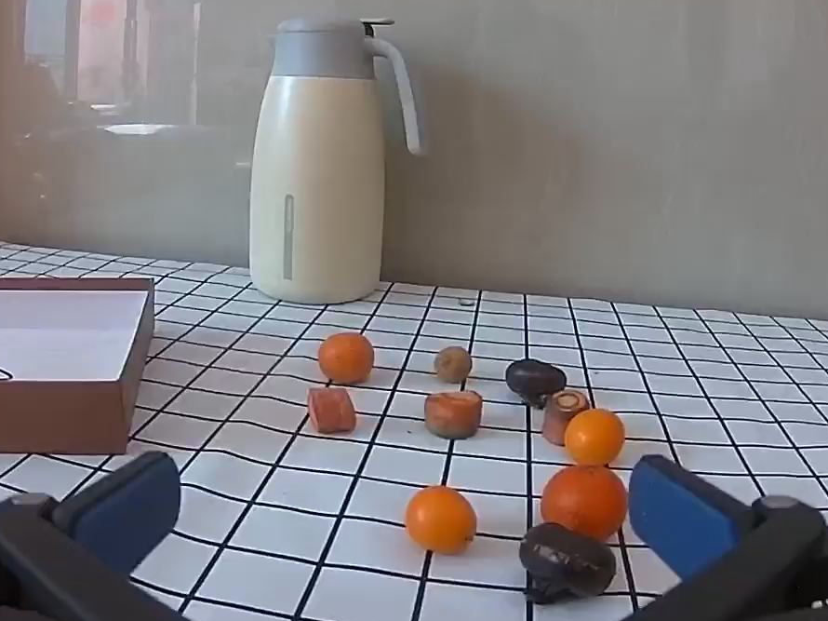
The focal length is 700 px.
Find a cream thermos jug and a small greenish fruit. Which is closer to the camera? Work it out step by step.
Cream thermos jug: at (318, 183), depth ≈ 64.3 cm
Small greenish fruit: at (451, 362), depth ≈ 50.9 cm
Compare the depths: 50.9 < 64.3
Answer: small greenish fruit
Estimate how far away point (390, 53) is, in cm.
62.9
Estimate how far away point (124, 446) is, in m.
0.376
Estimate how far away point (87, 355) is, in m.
0.501
